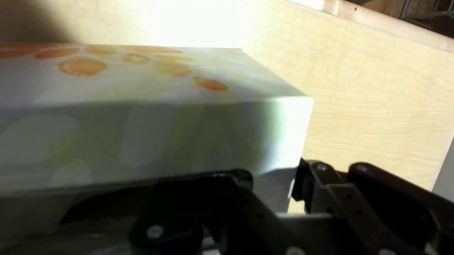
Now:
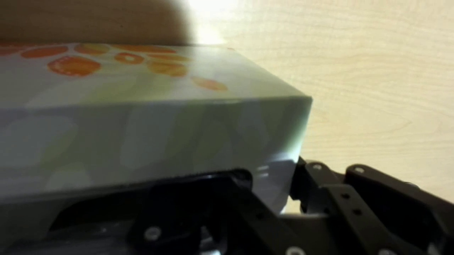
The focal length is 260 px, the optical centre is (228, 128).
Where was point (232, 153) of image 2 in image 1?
moved
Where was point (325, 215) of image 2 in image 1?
on the gripper
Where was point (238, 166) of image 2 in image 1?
moved
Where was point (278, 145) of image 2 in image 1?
moved
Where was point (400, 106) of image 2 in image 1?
[340, 151]
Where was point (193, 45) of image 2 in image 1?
hidden
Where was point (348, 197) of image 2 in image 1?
on the gripper
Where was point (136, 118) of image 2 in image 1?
moved
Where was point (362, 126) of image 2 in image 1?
hidden
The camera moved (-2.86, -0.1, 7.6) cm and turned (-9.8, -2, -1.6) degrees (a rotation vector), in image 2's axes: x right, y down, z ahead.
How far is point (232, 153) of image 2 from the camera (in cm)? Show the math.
Match in image 1: it moved, so can't triangulate
Depth by eye ≈ 11.7 cm
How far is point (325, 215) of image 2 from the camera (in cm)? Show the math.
Match in image 1: it moves with the camera, so can't triangulate
Depth by eye ≈ 9.5 cm
